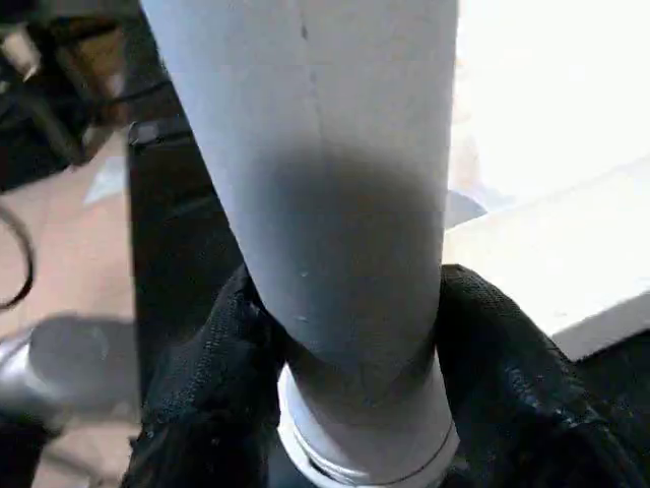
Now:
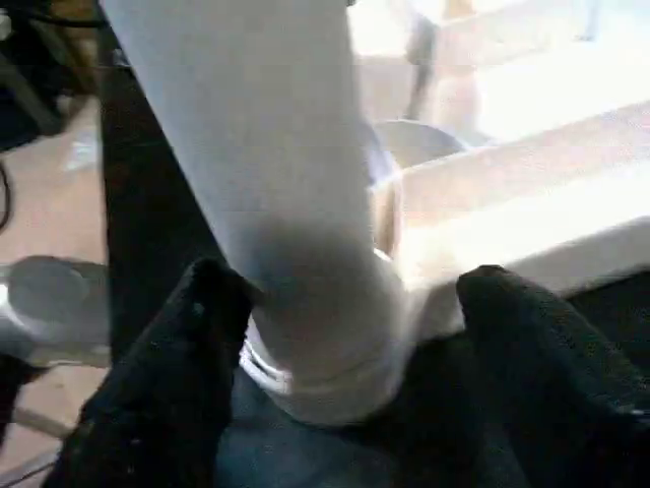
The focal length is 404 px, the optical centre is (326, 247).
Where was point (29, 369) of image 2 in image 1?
[52, 434]
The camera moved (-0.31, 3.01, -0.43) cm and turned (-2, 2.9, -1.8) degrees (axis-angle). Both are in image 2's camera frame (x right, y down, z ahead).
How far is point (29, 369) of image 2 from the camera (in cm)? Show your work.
Same point in image 1: (52, 434)
Lens distortion: small
With the camera's turn undone = (52, 434) rotated by (2, -2.9, 1.8) degrees = (20, 415)
Shift in y = 415 - 369 = 46 px
Pixels from centre = 415 - 247 = 168 px
Depth = (focal length * move down - pixels from centre * move ahead) / shift = (404 * 3.01 - 168 * (-0.43)) / 46 = (1216.04 - (-72.24)) / 46 = 1288.28 / 46 = 28.0 cm
